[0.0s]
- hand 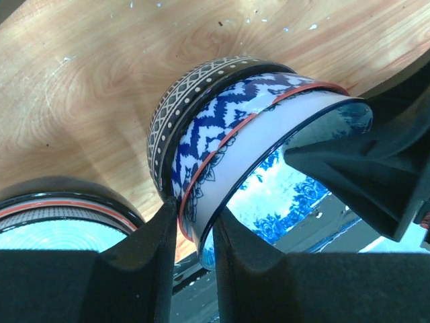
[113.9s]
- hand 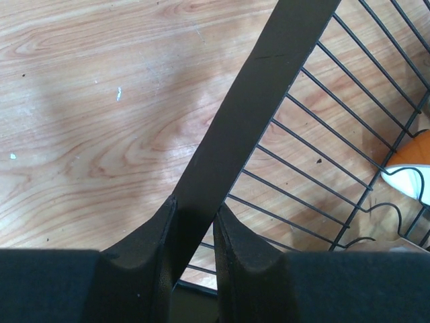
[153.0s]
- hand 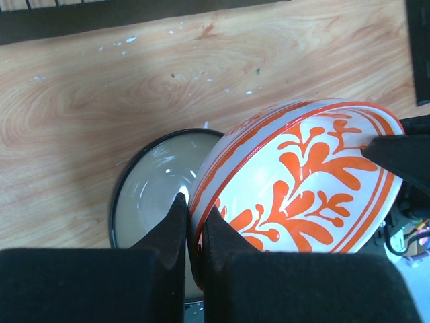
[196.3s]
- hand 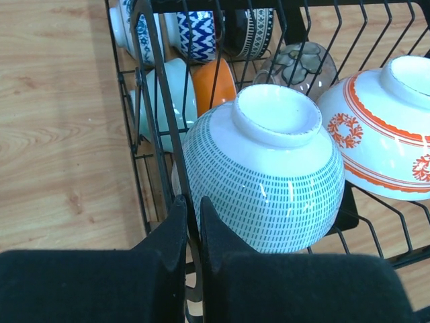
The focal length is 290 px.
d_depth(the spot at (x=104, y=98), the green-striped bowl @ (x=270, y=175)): 26.3 centimetres
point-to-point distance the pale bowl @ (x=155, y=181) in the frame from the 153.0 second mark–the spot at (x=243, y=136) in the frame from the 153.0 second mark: 9.8 centimetres
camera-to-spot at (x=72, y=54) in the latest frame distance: 41.1 centimetres
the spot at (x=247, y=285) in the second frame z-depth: 6.1 centimetres
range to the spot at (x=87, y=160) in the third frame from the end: 16.1 centimetres
